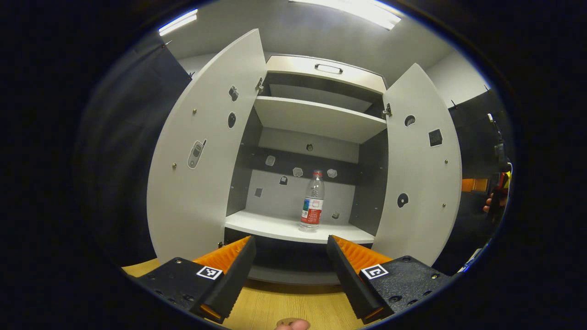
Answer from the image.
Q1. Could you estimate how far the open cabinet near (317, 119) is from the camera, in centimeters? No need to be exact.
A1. Somewhere near 52 centimeters.

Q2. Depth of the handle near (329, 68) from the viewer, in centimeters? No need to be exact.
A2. Depth: 44 centimeters.

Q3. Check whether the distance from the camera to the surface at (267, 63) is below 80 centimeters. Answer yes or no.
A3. yes

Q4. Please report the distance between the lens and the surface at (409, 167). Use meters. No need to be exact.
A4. About 0.29 meters from the camera.

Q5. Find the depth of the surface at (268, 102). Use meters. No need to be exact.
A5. Maybe 0.44 meters.

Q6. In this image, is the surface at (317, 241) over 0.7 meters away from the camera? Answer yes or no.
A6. no

